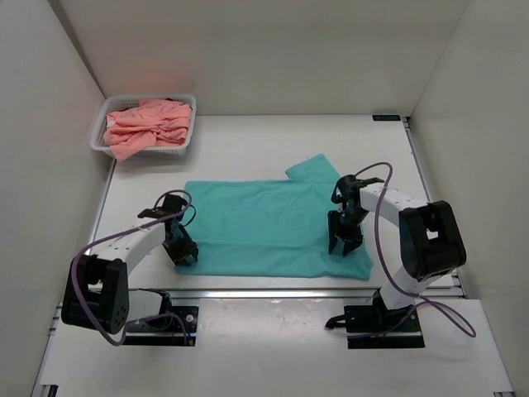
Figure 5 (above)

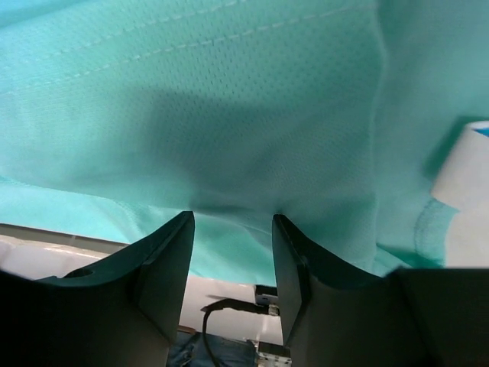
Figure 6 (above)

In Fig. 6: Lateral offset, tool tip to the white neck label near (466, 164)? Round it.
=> right: 7 cm
